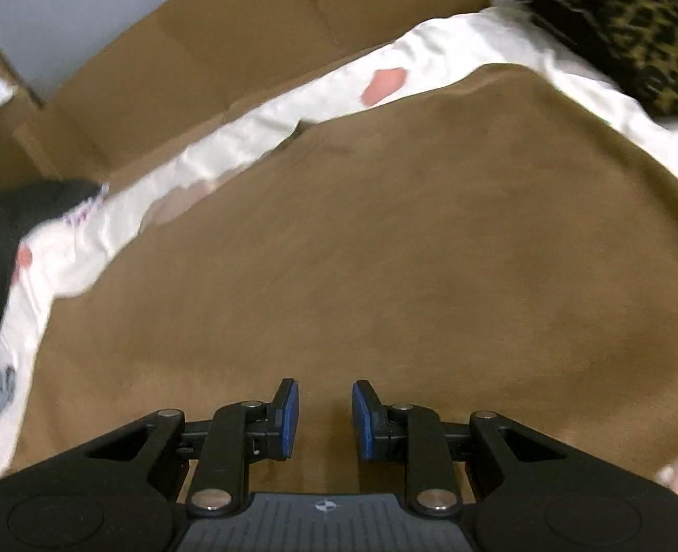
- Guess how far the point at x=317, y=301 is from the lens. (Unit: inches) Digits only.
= 9.1
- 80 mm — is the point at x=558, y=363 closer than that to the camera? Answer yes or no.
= no
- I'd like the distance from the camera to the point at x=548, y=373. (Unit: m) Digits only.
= 0.147
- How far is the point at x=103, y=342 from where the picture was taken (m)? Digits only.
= 0.304
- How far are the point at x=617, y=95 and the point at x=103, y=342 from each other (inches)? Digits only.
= 19.7
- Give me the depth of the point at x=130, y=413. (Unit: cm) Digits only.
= 23.9
